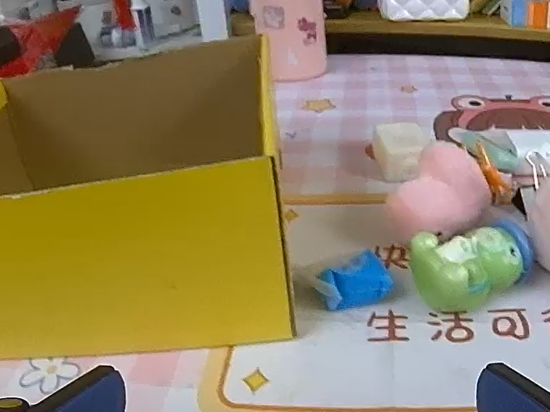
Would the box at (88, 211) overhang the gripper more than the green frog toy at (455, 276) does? Yes
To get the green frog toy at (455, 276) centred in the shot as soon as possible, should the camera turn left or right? Right
